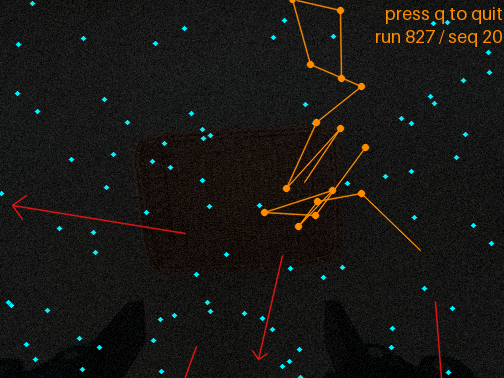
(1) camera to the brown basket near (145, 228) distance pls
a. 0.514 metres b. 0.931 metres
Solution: a
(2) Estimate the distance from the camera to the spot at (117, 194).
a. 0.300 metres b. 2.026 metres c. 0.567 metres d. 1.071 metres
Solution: c
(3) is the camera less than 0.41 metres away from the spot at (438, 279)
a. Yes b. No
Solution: b
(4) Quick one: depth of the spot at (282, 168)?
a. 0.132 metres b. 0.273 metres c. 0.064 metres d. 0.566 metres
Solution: d
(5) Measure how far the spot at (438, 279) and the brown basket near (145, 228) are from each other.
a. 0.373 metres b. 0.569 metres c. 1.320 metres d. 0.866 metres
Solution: b
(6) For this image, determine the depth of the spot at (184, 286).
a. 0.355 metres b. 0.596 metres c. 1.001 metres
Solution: b
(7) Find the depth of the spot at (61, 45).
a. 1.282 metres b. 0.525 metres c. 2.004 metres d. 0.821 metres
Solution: b
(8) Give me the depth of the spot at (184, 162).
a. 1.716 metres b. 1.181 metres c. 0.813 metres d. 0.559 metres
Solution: d
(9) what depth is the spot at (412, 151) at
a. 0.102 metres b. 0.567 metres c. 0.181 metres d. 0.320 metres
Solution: b
